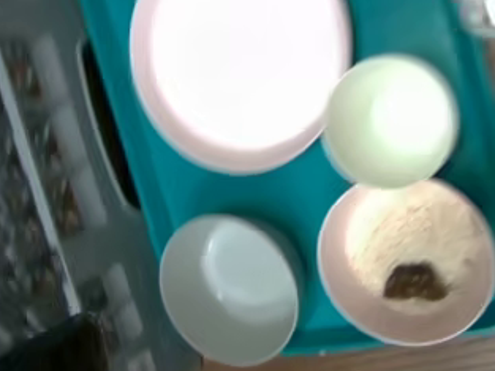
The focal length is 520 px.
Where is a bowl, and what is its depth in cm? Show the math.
Location: (230, 272)
Opposite edges: (230, 217), (230, 363)
Span in pixels = 363 − 217 = 146 px
Physical span ≈ 11.6 cm
Depth = focal length × physical span / span in pixels = 520 × 11.6 / 146 = 41.3 cm
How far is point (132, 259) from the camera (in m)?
0.42
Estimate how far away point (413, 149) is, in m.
0.29
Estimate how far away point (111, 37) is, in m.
0.44
